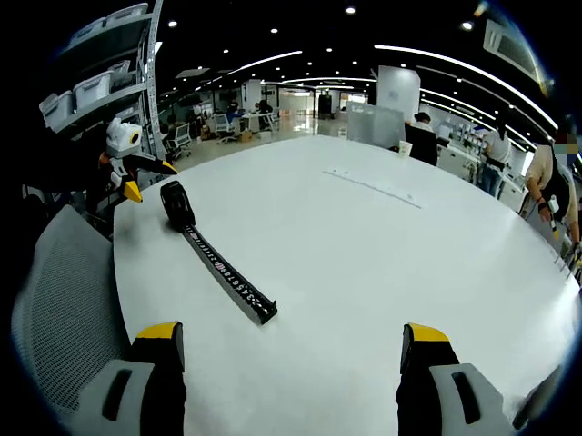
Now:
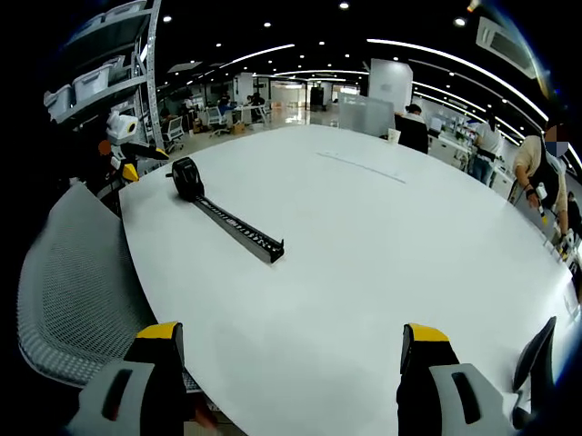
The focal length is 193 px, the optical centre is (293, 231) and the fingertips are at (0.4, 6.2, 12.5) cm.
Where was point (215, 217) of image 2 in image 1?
[203, 256]
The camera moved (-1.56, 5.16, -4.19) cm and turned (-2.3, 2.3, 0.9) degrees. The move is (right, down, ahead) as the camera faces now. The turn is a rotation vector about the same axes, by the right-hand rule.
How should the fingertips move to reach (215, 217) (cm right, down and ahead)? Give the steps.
Same point in image 1: (203, 256)
Lens distortion: too large to triangulate
Depth by eye ≈ 30.2 cm
Right of the camera ≈ -12.9 cm
Down from the camera ≈ -2.3 cm
From the fingertips = (right, down, depth) − fingertips = (-12.9, -2.3, 30.2) − (0.4, 6.2, 12.5) = (-13.3, -8.5, 17.7) cm
If I closed now, would that point be between the fingertips? no
